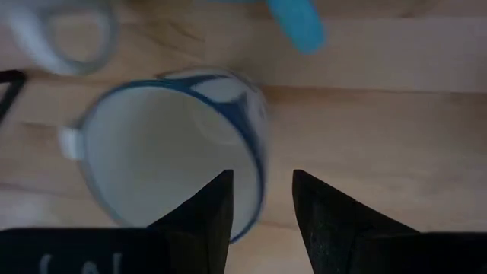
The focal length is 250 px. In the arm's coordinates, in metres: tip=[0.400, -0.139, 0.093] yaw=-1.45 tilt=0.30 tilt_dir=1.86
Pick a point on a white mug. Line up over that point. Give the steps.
White mug: pixel (31, 14)
Going straight down, the gripper lands at: (295, 116)
Offset right in the picture: about -0.111 m
Offset up in the picture: about 0.070 m
Picture right, in the arm's axes = (cos(yaw), sin(yaw)) = (cos(-1.45), sin(-1.45)) = (0.121, -0.993)
Picture up, in the arm's axes = (-sin(yaw), cos(yaw)) = (0.993, 0.121)
Move = offset right * picture right + offset up * picture up = -0.111 * (0.121, -0.993) + 0.070 * (0.993, 0.121) = (0.056, 0.119) m
Goal = tip + move = (0.400, -0.139) + (0.056, 0.119) = (0.456, -0.020) m
Length of the move = sqrt(0.056^2 + 0.119^2) = 0.132 m
Lined up before moving (within 0.02 m)? 0.132 >= 0.02, so no
